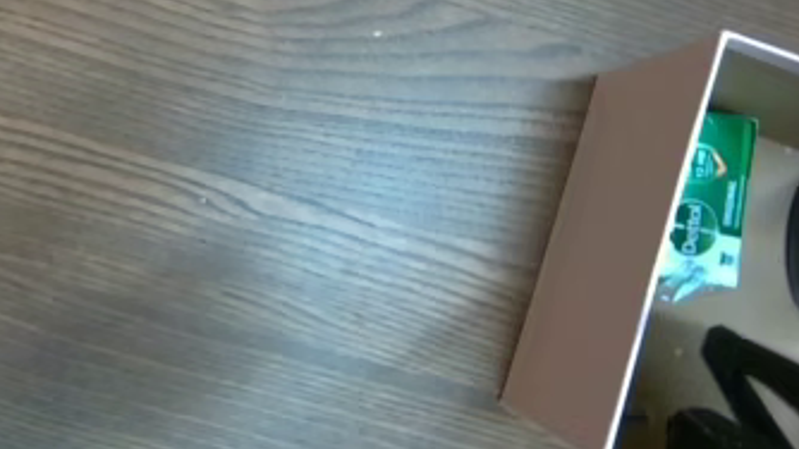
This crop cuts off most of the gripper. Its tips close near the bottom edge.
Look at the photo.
The green packet — how far ahead of the fingertips along the approach axis (inches)? -> 10.1 inches
Do we move right or left to line up with the green packet? -> right
